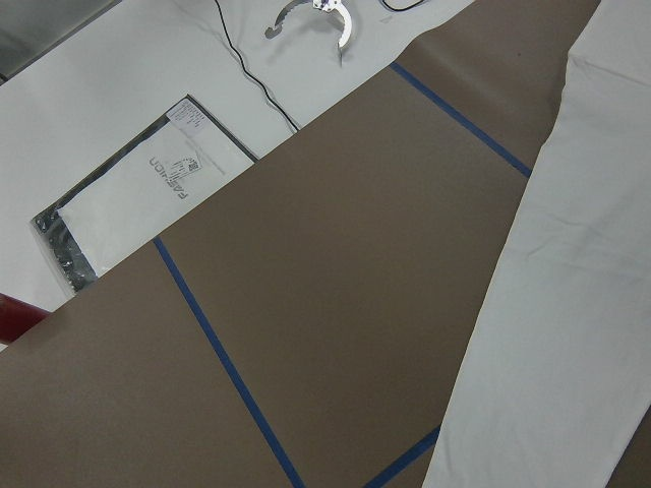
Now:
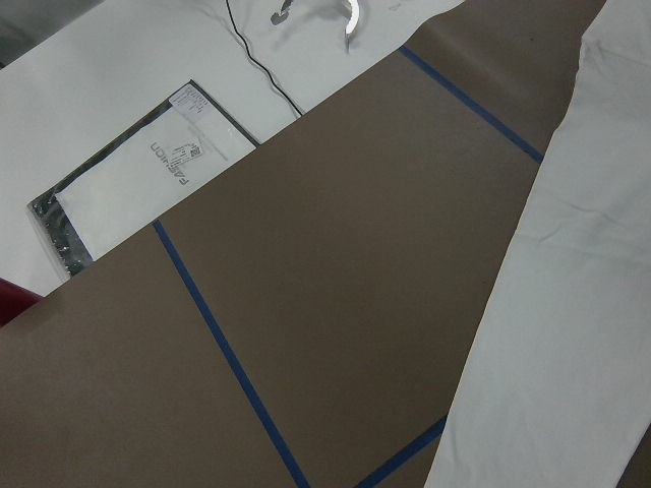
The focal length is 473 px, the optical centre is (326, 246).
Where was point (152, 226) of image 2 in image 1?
[152, 243]
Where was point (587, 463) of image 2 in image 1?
[574, 470]
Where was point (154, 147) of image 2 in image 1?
[153, 162]
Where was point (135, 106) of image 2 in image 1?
[134, 121]
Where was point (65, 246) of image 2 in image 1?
[68, 261]
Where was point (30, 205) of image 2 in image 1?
[33, 221]
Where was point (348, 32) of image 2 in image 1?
[341, 45]
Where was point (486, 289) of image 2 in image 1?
[477, 302]
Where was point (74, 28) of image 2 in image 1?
[72, 44]
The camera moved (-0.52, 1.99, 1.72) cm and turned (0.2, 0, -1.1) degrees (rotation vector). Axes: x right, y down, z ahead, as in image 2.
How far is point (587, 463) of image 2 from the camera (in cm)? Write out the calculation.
Same point in image 1: (574, 470)
Lens distortion: small
Corrected for the turn = (574, 470) rotated by (-0.2, 0, 1.1) degrees = (570, 477)
Parallax in x = 570 - 587 = -17 px
Pixels from centre = 570 - 326 = 244 px
Depth = (focal length * move right - pixels from centre * move ahead) / parallax = (473 * (-0.52) - 244 * 1.72) / (-17) = (-245.96 - 419.68) / (-17) = -665.64 / (-17) = 39.2 cm
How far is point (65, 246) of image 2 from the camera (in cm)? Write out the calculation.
Same point in image 1: (68, 261)
Lens distortion: small
Corrected for the turn = (68, 261) rotated by (-0.2, 0, 1.1) degrees = (68, 258)
Parallax in y = 258 - 246 = 12 px
Pixels from centre = 258 - 246 = 12 px
Depth = (focal length * move down - pixels from centre * move ahead) / parallax = (473 * 1.99 - 12 * 1.72) / 12 = (941.27 - 20.64) / 12 = 920.63 / 12 = 76.7 cm
